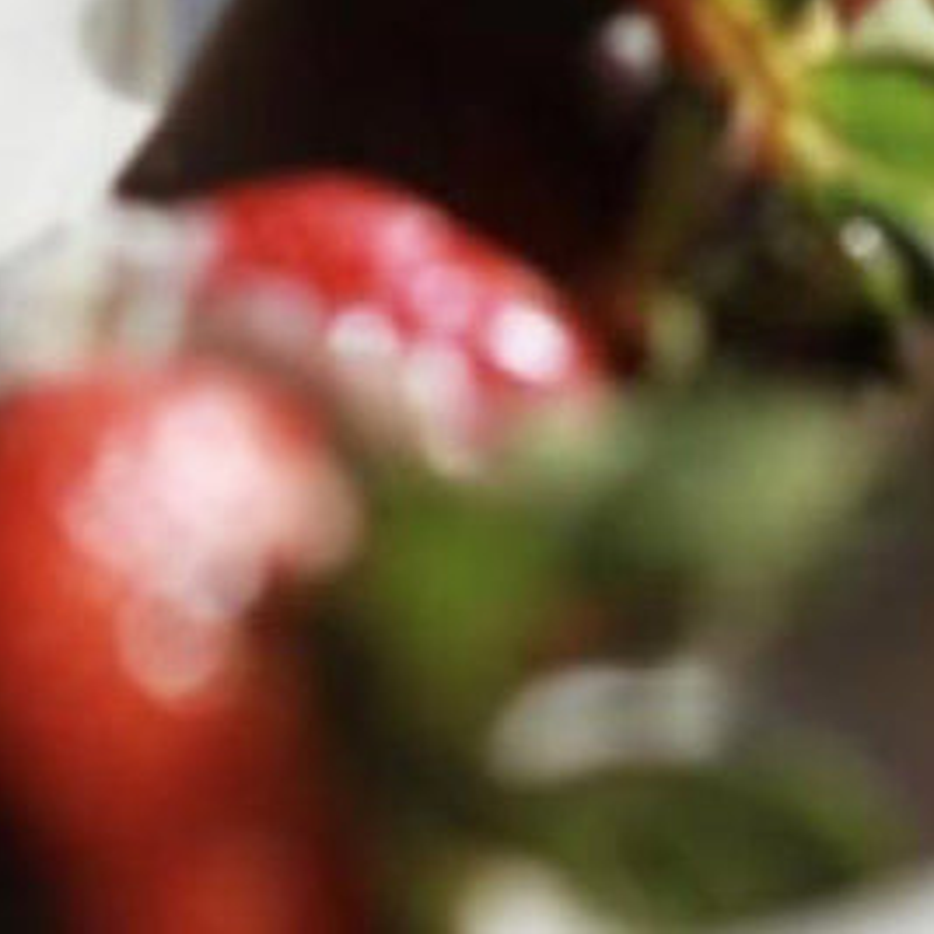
will need to grip the strawberry calyx at x=589, y=666, how wide is it
(Unit: m) Roughly is fine. Digits only.
0.03
Can you measure the red strawberry at x=309, y=306 to the strawberry calyx at x=589, y=666, in m? Roughly is fine. Digits only.
0.02
